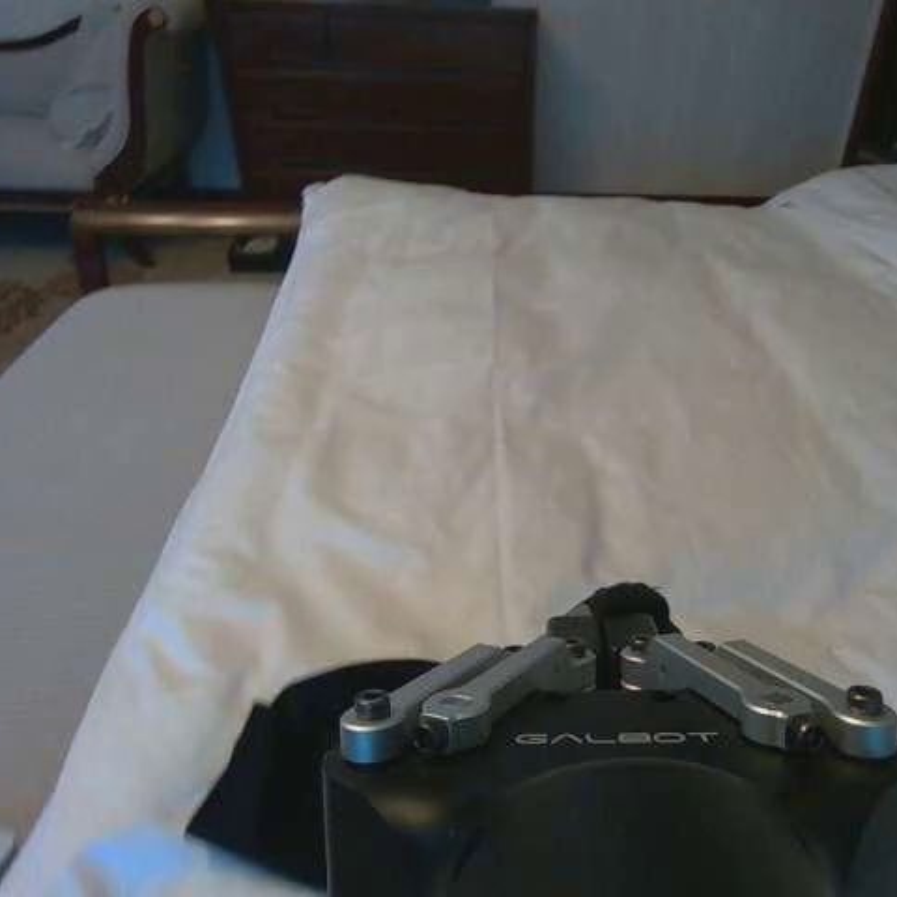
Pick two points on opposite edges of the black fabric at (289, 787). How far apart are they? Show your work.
True span ≈ 13.5 cm
Opposite edges: (254, 860), (350, 665)
Span in pixels = √((350 − 254)² + (860 − 665)²) = 217 px
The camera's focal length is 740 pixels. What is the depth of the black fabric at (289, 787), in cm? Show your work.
Depth = focal length × true span / span in pixels = 740 × 13.5 / 217 = 46.0 cm
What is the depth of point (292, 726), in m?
0.493
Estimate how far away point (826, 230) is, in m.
1.484
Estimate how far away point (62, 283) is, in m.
2.602
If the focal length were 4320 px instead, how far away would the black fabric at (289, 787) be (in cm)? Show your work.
Depth = focal length × true span / span in pixels = 4320 × 13.5 / 217 = 268.8 cm
